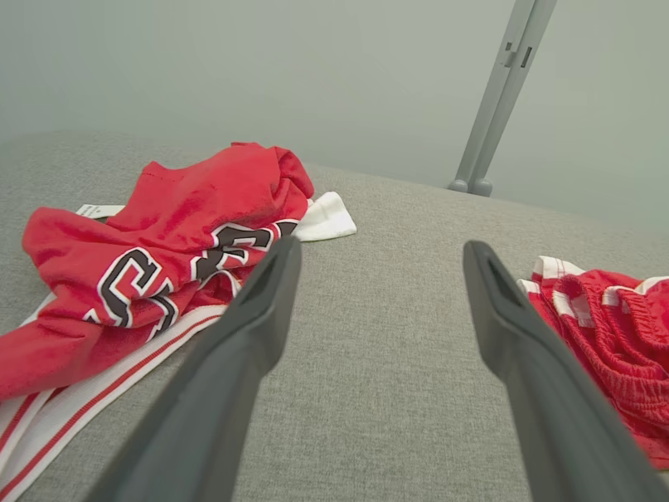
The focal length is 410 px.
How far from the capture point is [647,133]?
0.706 meters

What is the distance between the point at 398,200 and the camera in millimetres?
417

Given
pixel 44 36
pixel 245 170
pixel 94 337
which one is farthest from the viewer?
pixel 44 36

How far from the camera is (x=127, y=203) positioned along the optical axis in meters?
0.331

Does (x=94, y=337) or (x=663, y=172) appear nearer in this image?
(x=94, y=337)

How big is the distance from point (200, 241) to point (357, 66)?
0.520m

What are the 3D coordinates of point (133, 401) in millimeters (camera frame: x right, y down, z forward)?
(-101, 75, 214)

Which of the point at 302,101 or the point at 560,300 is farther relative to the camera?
the point at 302,101

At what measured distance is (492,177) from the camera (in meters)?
0.781

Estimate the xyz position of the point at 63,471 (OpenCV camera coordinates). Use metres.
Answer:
(-0.119, 0.097, 0.188)

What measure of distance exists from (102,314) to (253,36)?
22.50 inches

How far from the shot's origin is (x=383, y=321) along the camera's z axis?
274mm

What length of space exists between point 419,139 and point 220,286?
56.8cm

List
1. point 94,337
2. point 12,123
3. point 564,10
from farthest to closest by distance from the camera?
point 12,123
point 564,10
point 94,337

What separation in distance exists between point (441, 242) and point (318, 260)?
11.7 centimetres

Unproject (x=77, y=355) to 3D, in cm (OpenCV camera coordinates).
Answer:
(-11.6, 4.7, 19.3)

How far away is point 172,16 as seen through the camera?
0.626m

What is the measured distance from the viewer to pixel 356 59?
650mm

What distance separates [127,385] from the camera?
8.59 inches

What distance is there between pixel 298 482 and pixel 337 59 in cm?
62.3

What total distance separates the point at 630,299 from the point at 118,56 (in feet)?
2.539

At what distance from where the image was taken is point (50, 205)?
0.327 meters

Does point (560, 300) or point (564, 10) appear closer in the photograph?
point (560, 300)
